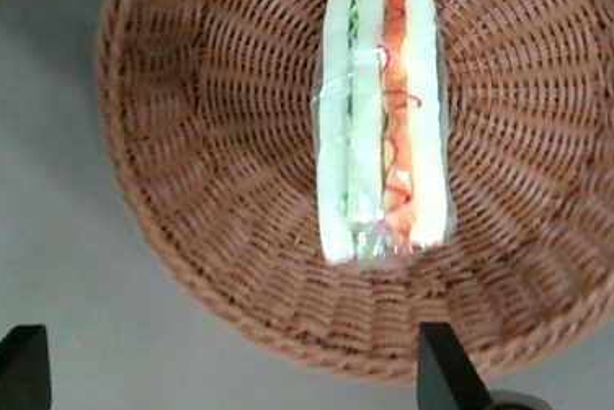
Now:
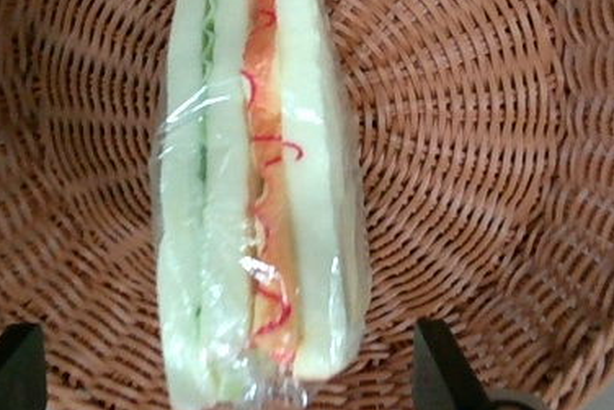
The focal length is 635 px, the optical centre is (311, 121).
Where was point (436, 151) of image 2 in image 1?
[502, 128]
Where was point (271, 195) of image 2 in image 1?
[399, 127]
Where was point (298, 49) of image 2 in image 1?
[420, 35]
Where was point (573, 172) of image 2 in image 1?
[605, 156]
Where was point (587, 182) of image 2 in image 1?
out of view
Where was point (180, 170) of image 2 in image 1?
[334, 107]
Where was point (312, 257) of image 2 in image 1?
[425, 169]
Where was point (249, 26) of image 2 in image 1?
[383, 17]
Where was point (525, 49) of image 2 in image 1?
[577, 59]
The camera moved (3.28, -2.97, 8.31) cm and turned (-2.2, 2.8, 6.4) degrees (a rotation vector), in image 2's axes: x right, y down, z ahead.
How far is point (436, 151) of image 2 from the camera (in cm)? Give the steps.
In image 1: (502, 128)
Lens distortion: small
Corrected for the turn = (502, 128) rotated by (2.2, -2.8, -6.4) degrees = (467, 84)
Parallax in y = 84 - 151 = -67 px
Pixels from centre = 84 - 121 = -37 px
Depth = (focal length * move down - pixels from centre * move ahead) / parallax = (635 * (-2.97) - (-37) * 8.31) / (-67) = (-1885.95 - (-307.47)) / (-67) = -1578.48 / (-67) = 23.6 cm
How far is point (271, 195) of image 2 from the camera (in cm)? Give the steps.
In image 1: (399, 127)
Lens distortion: small
Corrected for the turn = (399, 127) rotated by (2.2, -2.8, -6.4) degrees = (366, 95)
Parallax in y = 95 - 195 = -100 px
Pixels from centre = 95 - 121 = -26 px
Depth = (focal length * move down - pixels from centre * move ahead) / parallax = (635 * (-2.97) - (-26) * 8.31) / (-100) = (-1885.95 - (-216.06)) / (-100) = -1669.89 / (-100) = 16.7 cm
